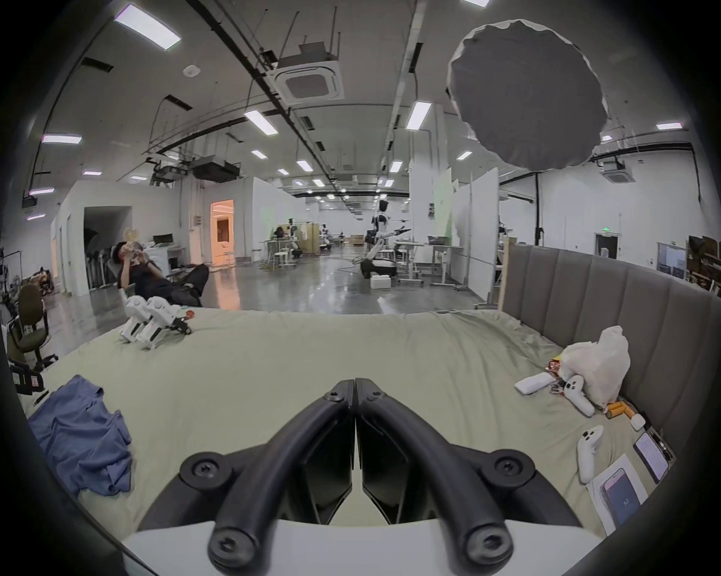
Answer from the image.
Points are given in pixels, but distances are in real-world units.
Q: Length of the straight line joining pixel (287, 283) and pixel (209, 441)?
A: Approximately 12.7 feet.
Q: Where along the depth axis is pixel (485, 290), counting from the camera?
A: Approximately 8.3 feet.
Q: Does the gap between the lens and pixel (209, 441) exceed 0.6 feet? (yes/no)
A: Yes.
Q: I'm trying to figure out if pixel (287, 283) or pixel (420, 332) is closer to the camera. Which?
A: Pixel (420, 332).
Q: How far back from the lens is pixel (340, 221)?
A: Approximately 23.2 feet.
